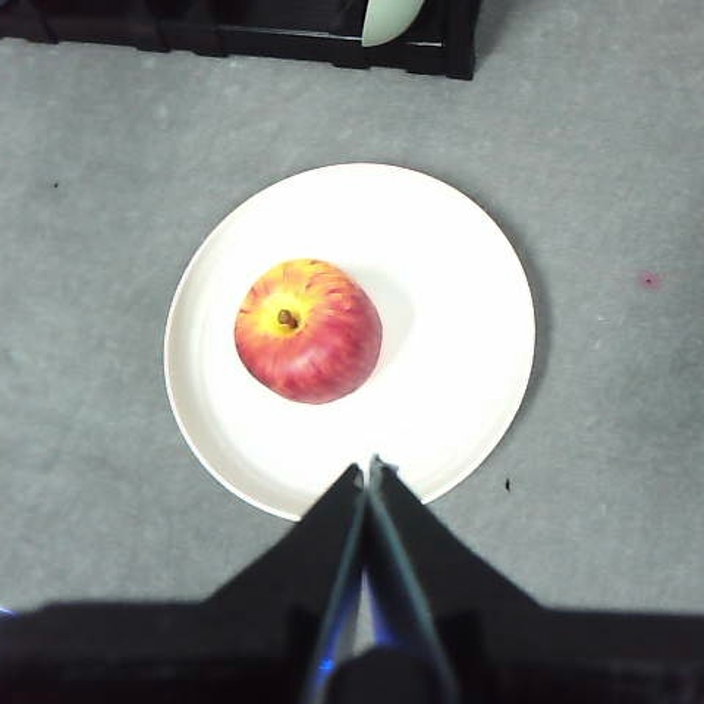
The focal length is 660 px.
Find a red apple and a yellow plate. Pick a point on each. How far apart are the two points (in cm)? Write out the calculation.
Red apple: at (308, 330), depth ≈ 31.2 cm
Yellow plate: at (452, 308), depth ≈ 37.2 cm
Gap across the image ≈ 7.6 cm
Depth gap = 37.2 - 31.2 = 6.0 cm
Total distance = sqrt(gap across the image^2 + depth gap^2) = sqrt(7.6^2 + 6.0^2) = 9.7 cm
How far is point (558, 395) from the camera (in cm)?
35.2
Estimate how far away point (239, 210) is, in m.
0.387
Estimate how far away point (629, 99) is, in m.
0.389
